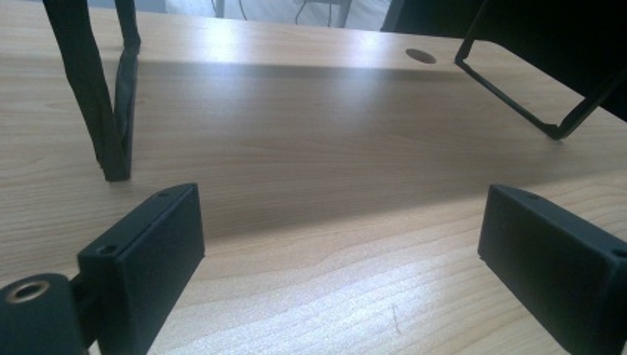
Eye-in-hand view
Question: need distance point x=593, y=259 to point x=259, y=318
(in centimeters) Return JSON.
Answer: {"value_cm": 12.1}

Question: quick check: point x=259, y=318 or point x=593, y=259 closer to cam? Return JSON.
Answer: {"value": "point x=593, y=259"}

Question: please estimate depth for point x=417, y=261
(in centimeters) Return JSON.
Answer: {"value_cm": 18.2}

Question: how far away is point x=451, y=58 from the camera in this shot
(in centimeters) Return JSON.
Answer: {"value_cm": 44.6}

